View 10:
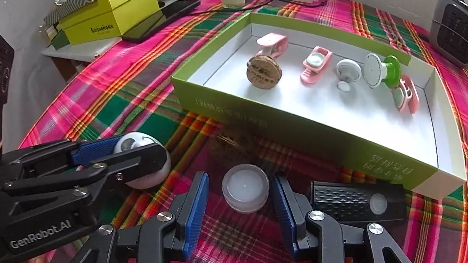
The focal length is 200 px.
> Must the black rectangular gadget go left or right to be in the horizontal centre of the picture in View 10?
Left
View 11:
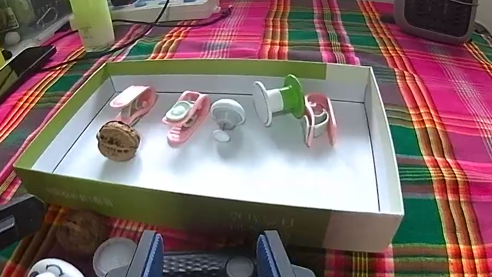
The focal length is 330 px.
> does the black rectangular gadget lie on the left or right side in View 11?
Left
